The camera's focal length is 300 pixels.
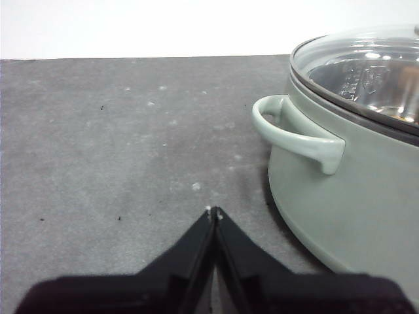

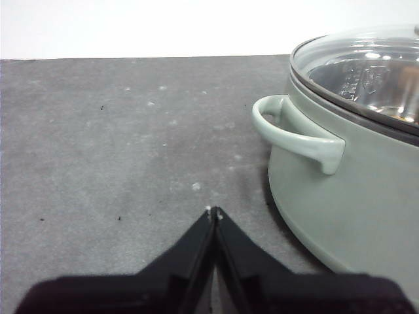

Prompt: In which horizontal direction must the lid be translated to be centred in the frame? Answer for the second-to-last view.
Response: left

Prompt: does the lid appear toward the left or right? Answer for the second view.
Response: right

